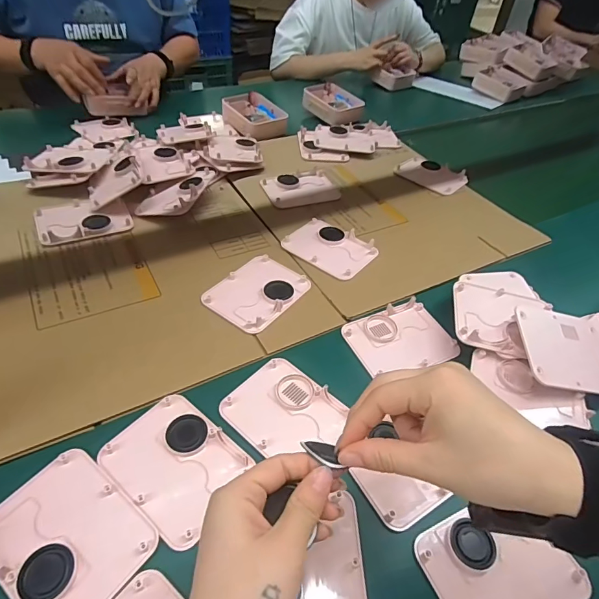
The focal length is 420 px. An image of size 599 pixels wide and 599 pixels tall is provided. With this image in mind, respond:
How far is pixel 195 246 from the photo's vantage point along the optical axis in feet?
2.013

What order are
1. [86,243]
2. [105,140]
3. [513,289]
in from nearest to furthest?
[513,289] < [86,243] < [105,140]

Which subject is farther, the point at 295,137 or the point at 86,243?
the point at 295,137

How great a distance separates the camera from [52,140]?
1.025m

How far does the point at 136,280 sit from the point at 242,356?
0.189 meters

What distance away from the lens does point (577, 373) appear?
46.3 cm

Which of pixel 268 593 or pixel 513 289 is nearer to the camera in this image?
pixel 268 593

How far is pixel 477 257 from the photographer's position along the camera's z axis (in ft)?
2.153

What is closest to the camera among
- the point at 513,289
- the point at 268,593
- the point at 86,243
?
the point at 268,593

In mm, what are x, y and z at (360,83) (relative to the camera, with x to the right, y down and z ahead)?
(195, -689, 1330)

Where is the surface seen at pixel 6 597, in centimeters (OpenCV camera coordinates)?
(-21.8, 22.2, 31.1)

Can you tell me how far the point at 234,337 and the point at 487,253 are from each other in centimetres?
42.2

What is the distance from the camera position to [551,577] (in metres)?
0.354

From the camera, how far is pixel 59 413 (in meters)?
0.407

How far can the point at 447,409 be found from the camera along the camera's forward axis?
227 millimetres

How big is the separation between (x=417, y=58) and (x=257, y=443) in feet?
4.173

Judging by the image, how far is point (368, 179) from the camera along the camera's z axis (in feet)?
2.633

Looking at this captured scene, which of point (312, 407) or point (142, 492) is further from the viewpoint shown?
point (312, 407)

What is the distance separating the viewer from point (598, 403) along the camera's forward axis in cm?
48.9

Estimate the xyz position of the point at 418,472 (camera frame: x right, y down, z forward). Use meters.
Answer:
(0.067, 0.098, 0.235)

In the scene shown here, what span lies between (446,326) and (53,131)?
1070 millimetres

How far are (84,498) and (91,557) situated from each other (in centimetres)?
4.7

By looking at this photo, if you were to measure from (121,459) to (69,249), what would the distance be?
32.9 cm
